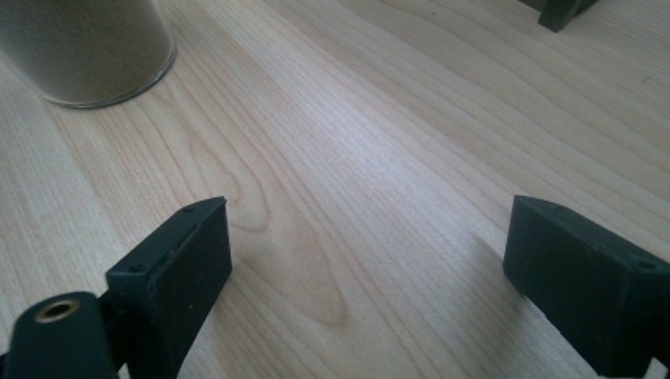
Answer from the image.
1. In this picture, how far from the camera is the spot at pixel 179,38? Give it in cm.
14.6 cm
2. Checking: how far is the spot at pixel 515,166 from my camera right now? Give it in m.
0.114 m
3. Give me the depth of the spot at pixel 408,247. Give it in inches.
4.0 in
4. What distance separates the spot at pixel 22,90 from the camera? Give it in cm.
13.0 cm
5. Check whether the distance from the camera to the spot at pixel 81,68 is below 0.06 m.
no
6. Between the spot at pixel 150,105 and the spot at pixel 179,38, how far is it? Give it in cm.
3.8 cm
